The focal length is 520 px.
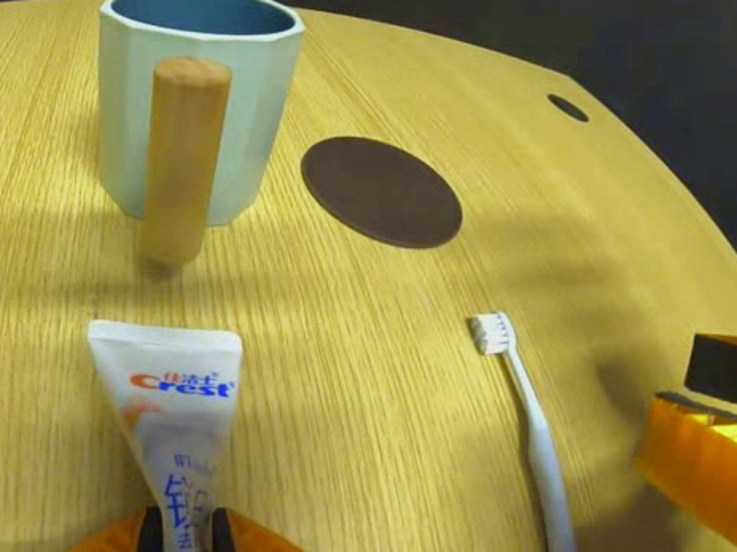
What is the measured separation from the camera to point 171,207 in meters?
0.164

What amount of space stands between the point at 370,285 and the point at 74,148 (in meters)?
0.169

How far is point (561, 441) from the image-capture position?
0.217 meters

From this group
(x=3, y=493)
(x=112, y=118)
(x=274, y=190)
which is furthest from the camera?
(x=274, y=190)

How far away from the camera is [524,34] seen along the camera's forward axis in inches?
22.32

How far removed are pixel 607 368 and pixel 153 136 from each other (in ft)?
0.844

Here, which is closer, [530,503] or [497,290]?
[530,503]

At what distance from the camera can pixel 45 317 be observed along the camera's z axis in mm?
160

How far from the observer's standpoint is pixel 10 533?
4.18 inches

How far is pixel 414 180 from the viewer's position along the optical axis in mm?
296

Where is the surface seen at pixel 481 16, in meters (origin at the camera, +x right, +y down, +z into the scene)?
(0.166, -0.346, 0.534)

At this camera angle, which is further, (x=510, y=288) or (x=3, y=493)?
(x=510, y=288)

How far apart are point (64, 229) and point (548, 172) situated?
0.343 m

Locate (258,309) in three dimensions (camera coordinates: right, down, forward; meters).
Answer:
(-0.043, 0.015, 0.199)

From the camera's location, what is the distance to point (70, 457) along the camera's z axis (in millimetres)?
132

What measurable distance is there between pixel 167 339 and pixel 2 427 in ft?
0.221

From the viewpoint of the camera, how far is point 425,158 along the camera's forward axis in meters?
0.322

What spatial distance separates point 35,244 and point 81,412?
90 mm

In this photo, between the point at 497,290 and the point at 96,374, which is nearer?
the point at 96,374

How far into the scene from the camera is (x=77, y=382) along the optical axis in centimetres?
14.9

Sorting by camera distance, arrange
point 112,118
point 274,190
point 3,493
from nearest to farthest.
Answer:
point 3,493, point 112,118, point 274,190

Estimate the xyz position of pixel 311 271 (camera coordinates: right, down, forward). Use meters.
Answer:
(-0.025, -0.002, 0.223)

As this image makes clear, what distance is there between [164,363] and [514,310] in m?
0.177
